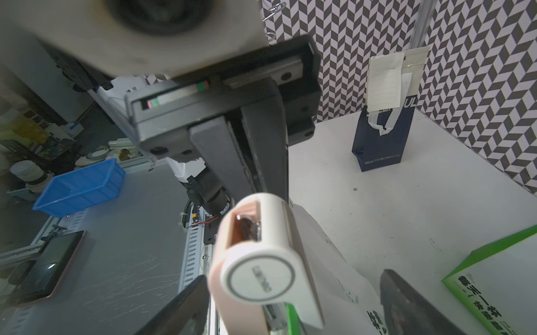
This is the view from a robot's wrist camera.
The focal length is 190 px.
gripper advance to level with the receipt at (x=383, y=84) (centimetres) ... 37
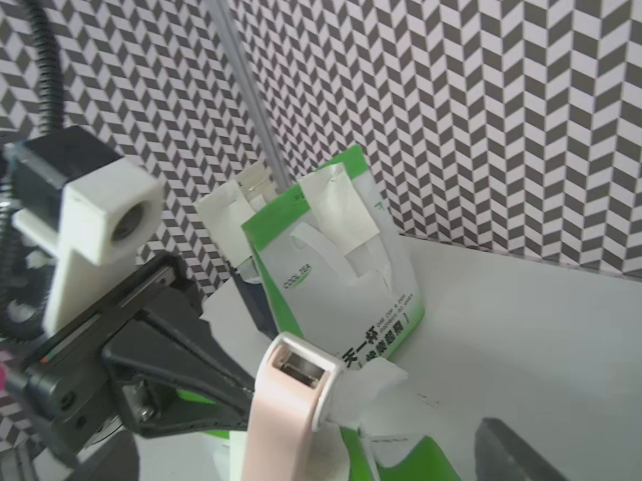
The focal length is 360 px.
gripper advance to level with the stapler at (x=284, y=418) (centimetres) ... 3
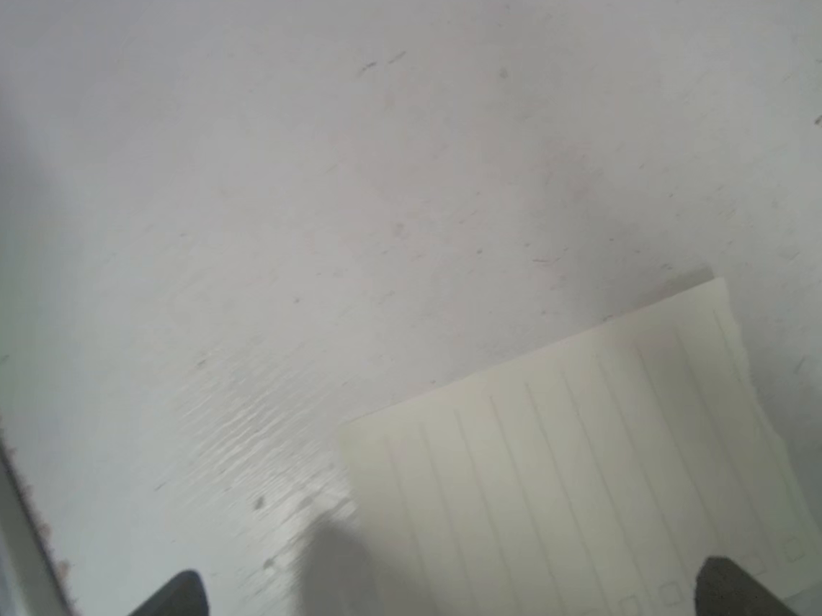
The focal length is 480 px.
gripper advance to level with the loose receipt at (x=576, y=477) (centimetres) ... 3
